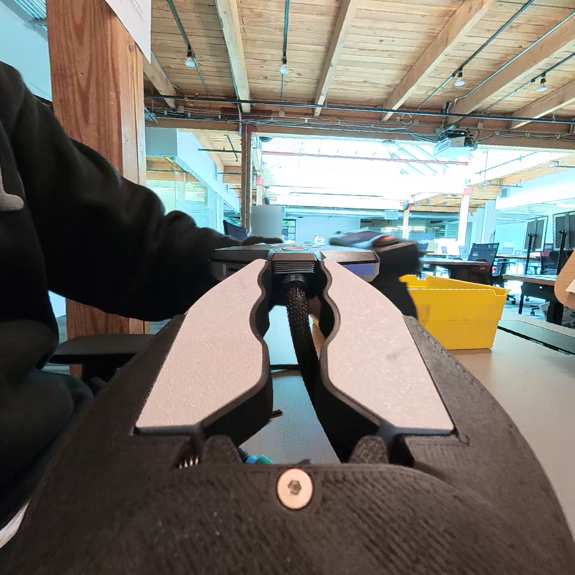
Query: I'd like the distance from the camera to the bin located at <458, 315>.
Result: 46 centimetres.
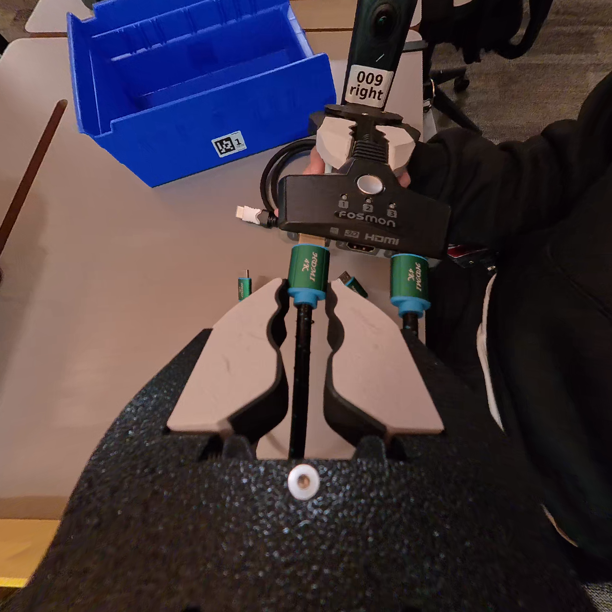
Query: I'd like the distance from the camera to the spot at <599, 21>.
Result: 138 centimetres.
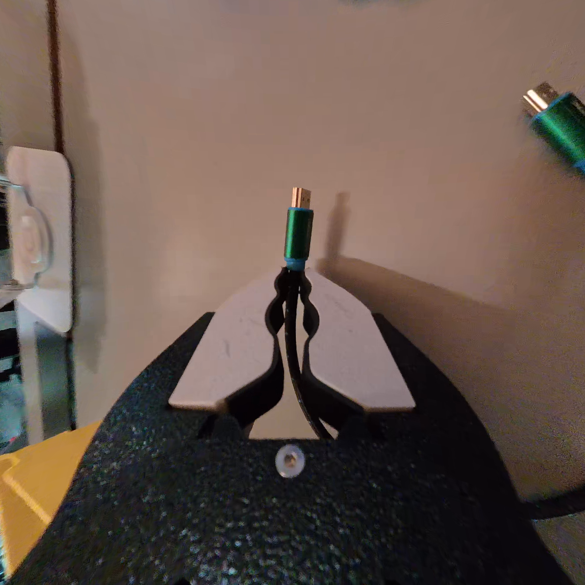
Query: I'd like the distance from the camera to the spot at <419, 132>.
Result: 13 centimetres.
